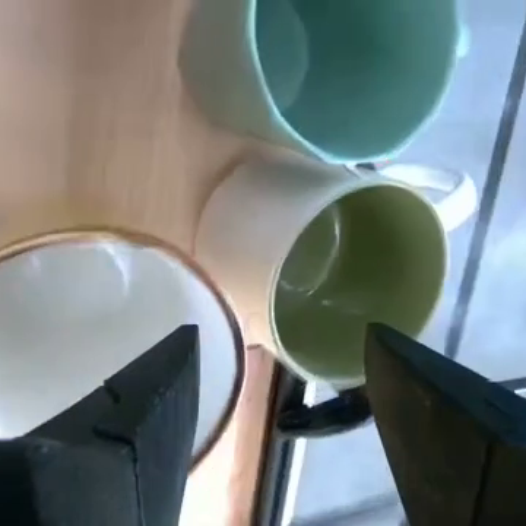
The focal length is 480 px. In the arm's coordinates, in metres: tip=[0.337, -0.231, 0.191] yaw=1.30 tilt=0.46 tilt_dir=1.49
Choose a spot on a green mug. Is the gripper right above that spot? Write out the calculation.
Green mug: at (316, 73)
Going straight down, the gripper lands at: (132, 226)
Error right in the image ≈ 0.090 m
Error up in the image ≈ 0.075 m
Image right, in the arm's axes = (cos(yaw), sin(yaw)) = (cos(1.30), sin(1.30)) = (0.267, 0.964)
Image up, in the arm's axes = (-sin(yaw), cos(yaw)) = (-0.964, 0.267)
Move = error right · image right + error up · image up = 0.090 · (0.267, 0.964) + 0.075 · (-0.964, 0.267) = (-0.048, 0.107) m
New position = tip + move = (0.337, -0.231) + (-0.048, 0.107) = (0.289, -0.124) m
Distance to move = √((-0.048)² + 0.107²) = 0.117 m
Lined up (within 0.02 m)? 0.117 ≥ 0.02, so no
